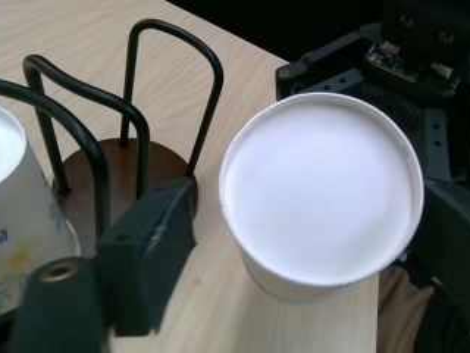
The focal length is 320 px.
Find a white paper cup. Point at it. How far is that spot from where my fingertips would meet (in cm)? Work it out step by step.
Where the fingertips would meet: pixel (300, 194), depth ~ 11.2 cm
White paper cup: pixel (322, 178), depth ~ 8.5 cm
Ahead = object depth - fingertip depth = 8.5 - 11.2 = -2.7 cm
Right of the fingertips ~ 0.3 cm
Down from the fingertips ~ -0.6 cm
Distance = sqrt(ahead**2 + right**2 + down**2) = sqrt((-2.7)**2 + 0.3**2 + (-0.6)**2) = 2.8 cm
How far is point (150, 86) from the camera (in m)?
0.357
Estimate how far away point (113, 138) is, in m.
0.278
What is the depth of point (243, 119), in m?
0.376
